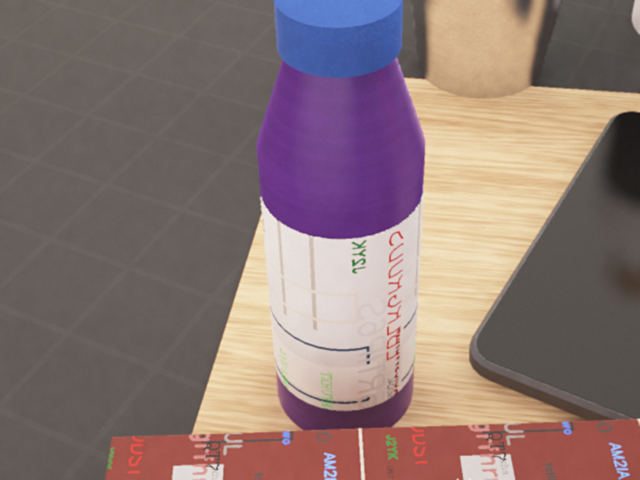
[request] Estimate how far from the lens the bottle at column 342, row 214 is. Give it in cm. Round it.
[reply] 25 cm
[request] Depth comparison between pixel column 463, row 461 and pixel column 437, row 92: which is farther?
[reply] Pixel column 437, row 92
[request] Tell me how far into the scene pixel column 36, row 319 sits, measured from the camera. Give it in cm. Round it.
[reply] 36 cm
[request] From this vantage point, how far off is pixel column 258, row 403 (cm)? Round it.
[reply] 33 cm
